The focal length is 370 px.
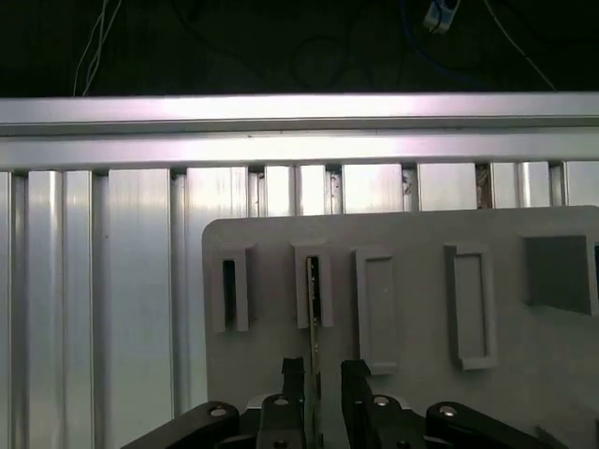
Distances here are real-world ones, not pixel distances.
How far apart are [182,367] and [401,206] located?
13.8 centimetres

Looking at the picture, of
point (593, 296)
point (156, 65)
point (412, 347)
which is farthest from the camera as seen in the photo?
point (156, 65)

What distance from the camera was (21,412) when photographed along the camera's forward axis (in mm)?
181

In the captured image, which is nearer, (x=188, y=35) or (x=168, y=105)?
(x=168, y=105)

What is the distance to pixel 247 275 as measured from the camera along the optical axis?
0.164 meters

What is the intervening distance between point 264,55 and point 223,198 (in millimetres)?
968

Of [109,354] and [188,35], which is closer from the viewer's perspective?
[109,354]

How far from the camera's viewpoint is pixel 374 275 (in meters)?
0.174

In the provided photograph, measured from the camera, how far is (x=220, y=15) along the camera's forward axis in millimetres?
1034

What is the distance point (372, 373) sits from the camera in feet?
0.556

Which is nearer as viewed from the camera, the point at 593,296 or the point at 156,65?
the point at 593,296

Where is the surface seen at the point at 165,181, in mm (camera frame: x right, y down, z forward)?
(-68, -25, 189)

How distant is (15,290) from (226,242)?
10.9cm

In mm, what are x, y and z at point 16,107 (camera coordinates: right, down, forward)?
(-143, -62, 186)

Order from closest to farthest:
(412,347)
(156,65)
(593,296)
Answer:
(593,296)
(412,347)
(156,65)

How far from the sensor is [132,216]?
18.8cm

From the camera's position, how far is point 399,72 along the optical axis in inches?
41.06

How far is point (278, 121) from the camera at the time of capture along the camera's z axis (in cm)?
19.1

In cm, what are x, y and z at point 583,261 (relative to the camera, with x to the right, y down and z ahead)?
(11.6, 1.3, 14.9)

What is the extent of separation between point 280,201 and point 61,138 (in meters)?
0.117

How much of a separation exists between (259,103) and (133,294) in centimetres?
11.6

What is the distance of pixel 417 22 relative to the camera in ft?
3.446
